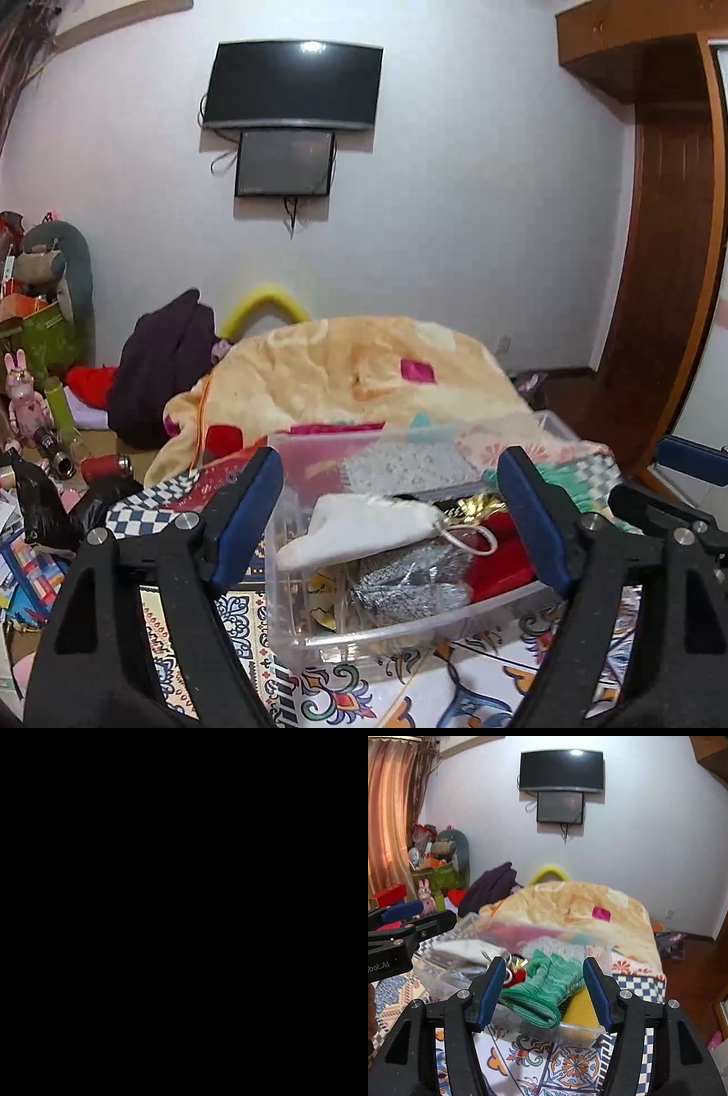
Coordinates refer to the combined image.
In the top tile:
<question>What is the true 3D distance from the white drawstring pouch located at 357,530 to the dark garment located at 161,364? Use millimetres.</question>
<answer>695 millimetres</answer>
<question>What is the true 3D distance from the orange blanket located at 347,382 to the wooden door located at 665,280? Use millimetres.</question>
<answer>1987 millimetres</answer>
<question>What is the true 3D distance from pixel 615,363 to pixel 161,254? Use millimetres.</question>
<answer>2717 millimetres</answer>
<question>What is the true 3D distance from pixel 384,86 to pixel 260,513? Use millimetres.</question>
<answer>1681 millimetres</answer>
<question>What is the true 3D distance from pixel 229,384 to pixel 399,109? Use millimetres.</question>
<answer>1374 millimetres</answer>
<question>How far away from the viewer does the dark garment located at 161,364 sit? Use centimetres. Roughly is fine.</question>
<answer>69 centimetres</answer>
